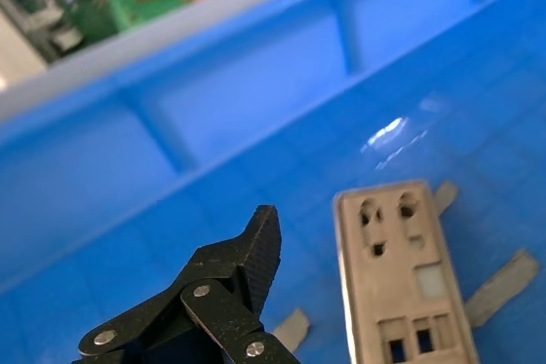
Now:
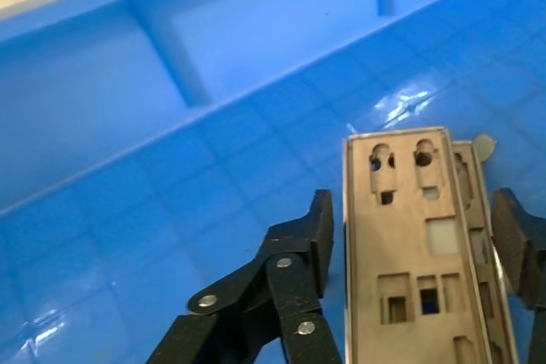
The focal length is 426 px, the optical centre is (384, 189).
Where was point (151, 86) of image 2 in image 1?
[139, 157]
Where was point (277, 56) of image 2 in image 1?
[254, 118]
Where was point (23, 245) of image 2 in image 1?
[25, 314]
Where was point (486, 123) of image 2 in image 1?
[448, 170]
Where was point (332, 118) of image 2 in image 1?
[308, 174]
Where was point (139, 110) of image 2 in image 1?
[129, 180]
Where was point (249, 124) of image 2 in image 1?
[231, 184]
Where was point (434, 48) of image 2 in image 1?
[399, 100]
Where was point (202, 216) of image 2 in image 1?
hidden
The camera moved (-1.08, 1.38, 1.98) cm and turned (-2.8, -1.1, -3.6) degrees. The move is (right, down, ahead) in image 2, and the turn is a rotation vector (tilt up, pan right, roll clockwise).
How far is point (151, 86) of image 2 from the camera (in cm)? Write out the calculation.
Match in image 1: (139, 157)
Lens distortion: small
Corrected for the turn = (139, 157) rotated by (2.8, 1.1, 3.6) degrees = (152, 121)
Disparity in y = 121 - 86 = 35 px
Pixels from centre = 121 - 189 = -68 px
Depth = (focal length * move down - pixels from centre * move ahead) / disparity = (426 * 1.38 - (-68) * 1.98) / 35 = (587.88 - (-134.64)) / 35 = 722.52 / 35 = 20.6 cm
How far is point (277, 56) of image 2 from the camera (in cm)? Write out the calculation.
Match in image 1: (254, 118)
Lens distortion: small
Corrected for the turn = (254, 118) rotated by (2.8, 1.1, 3.6) degrees = (267, 89)
Disparity in y = 89 - 56 = 33 px
Pixels from centre = 89 - 189 = -100 px
Depth = (focal length * move down - pixels from centre * move ahead) / disparity = (426 * 1.38 - (-100) * 1.98) / 33 = (587.88 - (-198)) / 33 = 785.88 / 33 = 23.8 cm
